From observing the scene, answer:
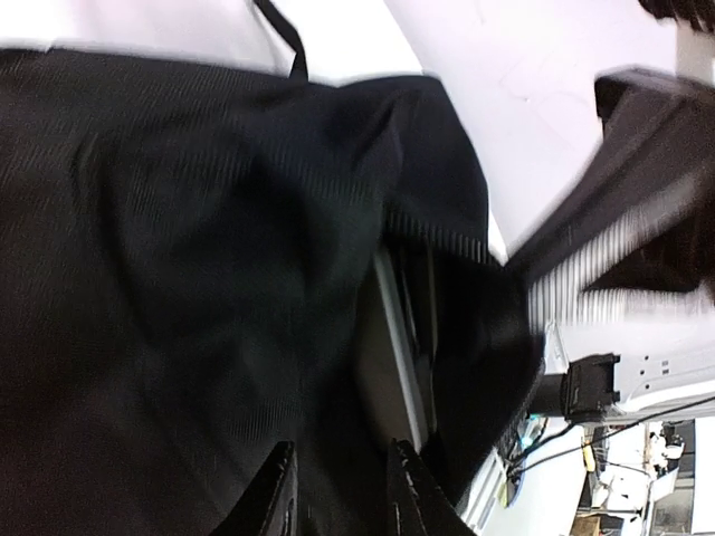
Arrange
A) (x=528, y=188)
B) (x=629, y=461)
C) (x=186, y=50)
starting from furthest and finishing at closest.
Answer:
(x=629, y=461) > (x=528, y=188) > (x=186, y=50)

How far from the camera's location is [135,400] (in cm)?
13.4

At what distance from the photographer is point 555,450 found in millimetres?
578

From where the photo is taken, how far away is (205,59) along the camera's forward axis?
0.242 m

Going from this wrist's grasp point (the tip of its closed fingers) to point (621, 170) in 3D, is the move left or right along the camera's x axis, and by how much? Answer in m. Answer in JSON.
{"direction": "right", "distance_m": 0.071}

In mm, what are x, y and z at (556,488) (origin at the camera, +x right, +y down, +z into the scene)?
(410, 447, 578)

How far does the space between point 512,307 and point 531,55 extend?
47.5cm

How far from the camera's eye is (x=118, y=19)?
19.6cm

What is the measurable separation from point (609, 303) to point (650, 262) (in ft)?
0.097

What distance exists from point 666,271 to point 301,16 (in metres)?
0.374

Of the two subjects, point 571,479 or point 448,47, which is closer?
point 448,47

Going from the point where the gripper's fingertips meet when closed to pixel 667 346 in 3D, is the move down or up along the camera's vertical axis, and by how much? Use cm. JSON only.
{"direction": "down", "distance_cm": 9.8}

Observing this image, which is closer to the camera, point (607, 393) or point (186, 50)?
point (186, 50)

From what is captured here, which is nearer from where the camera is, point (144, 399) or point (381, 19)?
point (144, 399)

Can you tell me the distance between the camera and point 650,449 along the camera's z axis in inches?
75.54

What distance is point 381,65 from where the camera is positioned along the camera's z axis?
0.407m

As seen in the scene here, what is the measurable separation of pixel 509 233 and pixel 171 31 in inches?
20.74

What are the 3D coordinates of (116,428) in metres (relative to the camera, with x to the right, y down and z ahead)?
(-0.094, 0.068, 0.125)

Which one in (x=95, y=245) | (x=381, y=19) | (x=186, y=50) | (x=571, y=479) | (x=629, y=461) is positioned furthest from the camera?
(x=629, y=461)

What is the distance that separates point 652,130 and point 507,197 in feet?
1.604

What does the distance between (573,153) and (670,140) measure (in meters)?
0.452

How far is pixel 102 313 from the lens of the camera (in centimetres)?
13.0

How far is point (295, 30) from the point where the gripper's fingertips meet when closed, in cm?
33.5

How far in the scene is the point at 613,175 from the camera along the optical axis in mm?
81

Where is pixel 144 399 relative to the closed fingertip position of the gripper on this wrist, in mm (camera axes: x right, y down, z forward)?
(-85, 6, 43)

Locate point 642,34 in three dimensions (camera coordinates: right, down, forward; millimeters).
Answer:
(363, -279, 311)

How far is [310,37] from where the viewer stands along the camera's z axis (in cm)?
32.9
